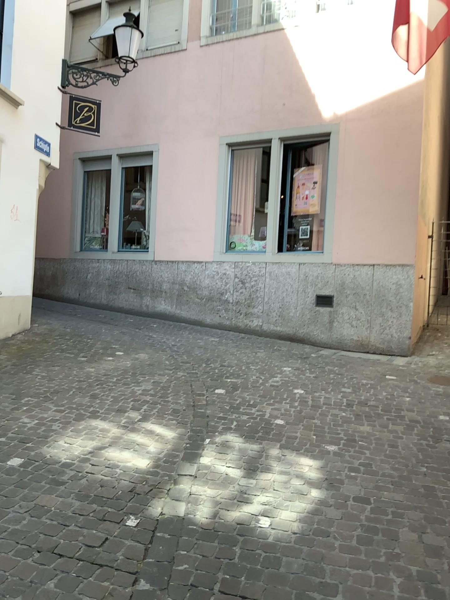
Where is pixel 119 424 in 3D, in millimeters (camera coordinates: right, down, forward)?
(-793, 939, 3701)

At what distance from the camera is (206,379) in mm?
4984

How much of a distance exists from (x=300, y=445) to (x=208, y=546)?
1.37m

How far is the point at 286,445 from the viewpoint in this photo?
11.4ft

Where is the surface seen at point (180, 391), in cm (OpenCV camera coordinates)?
(-42, 86, 458)

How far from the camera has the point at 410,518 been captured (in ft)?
8.43

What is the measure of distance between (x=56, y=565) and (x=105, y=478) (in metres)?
0.79

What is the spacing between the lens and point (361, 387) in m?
4.97

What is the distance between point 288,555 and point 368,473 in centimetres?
106

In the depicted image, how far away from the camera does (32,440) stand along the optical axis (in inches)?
131

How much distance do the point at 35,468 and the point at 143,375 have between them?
2092mm

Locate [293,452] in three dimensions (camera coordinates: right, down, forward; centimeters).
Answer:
(45, 105, 337)

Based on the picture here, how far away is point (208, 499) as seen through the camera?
2.69 meters

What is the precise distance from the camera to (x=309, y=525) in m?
2.47

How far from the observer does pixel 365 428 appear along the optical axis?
386 centimetres

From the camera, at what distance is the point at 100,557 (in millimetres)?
2146
